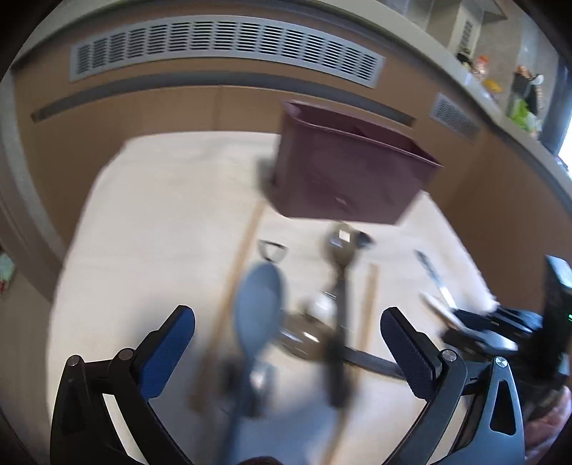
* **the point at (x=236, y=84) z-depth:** 11.6 inches
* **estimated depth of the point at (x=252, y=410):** 4.2 inches
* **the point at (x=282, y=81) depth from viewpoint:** 12.1 inches
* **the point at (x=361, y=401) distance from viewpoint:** 4.8 inches
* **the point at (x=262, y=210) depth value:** 9.0 inches
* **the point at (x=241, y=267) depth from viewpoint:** 7.0 inches
